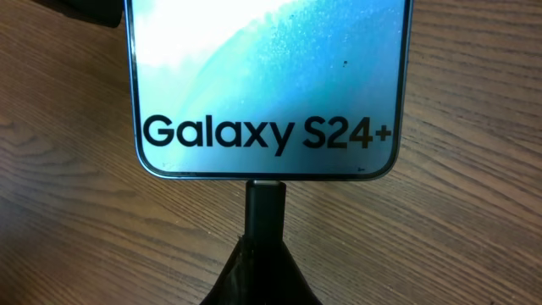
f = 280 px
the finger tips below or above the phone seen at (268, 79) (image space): Below.
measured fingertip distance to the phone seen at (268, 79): 0.058 metres.
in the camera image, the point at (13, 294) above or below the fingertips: Below.
